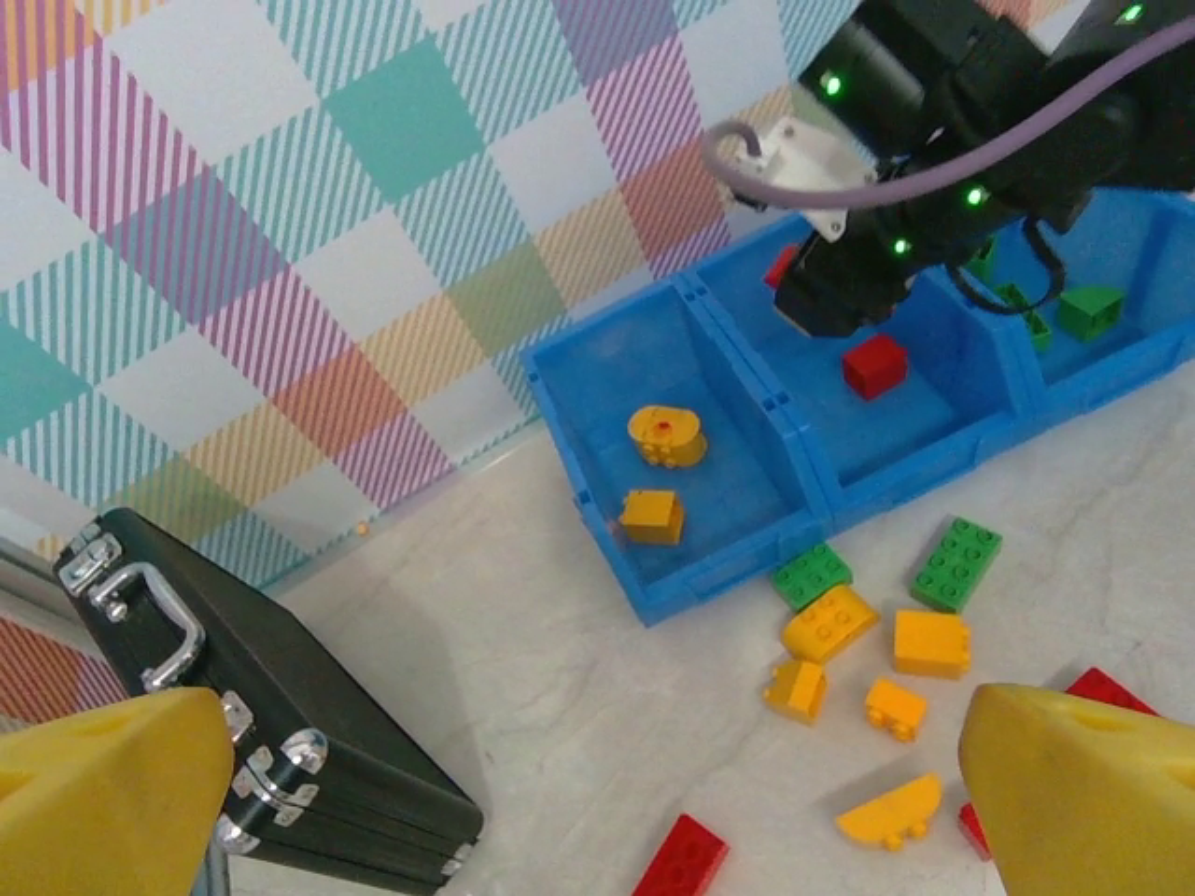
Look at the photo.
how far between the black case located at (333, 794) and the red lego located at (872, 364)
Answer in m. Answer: They're about 0.487 metres apart.
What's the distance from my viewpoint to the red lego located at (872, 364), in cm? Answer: 59.0 centimetres from the camera.
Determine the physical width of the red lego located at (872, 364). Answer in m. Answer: It measures about 0.049 metres.
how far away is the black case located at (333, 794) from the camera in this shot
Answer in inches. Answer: It's 14.5 inches away.
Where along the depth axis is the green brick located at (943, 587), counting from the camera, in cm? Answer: 48.2 centimetres, roughly.
